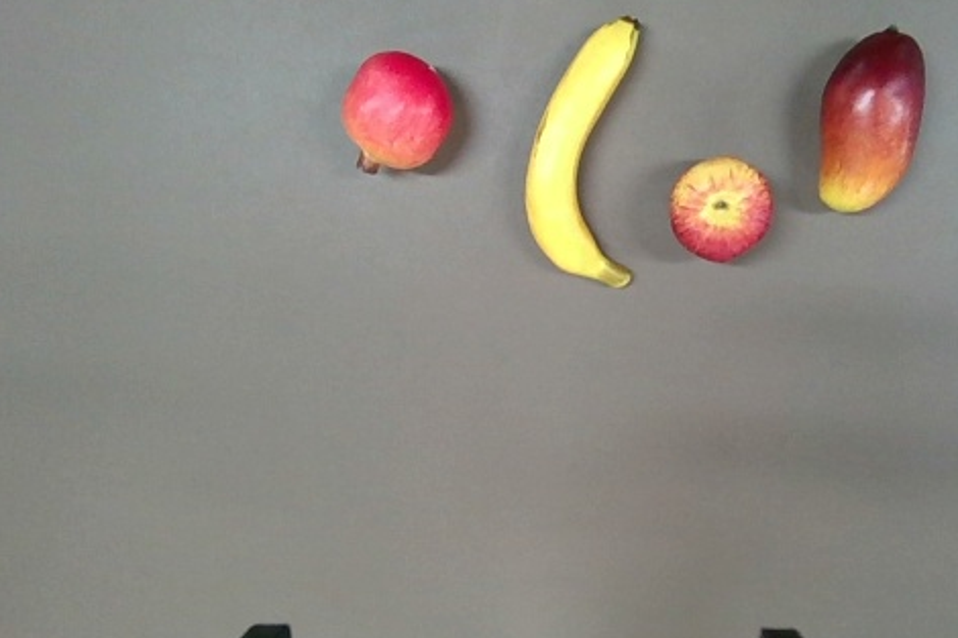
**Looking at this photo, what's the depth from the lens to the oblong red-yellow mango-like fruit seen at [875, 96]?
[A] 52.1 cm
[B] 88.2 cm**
A

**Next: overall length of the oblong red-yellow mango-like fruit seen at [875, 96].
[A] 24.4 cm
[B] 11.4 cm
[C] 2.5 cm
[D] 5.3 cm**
B

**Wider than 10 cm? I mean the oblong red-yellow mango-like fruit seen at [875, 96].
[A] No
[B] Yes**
A

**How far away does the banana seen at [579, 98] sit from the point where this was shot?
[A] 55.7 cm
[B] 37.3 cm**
A

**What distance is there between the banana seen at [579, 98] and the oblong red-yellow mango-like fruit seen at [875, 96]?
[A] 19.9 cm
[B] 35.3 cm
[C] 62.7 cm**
A

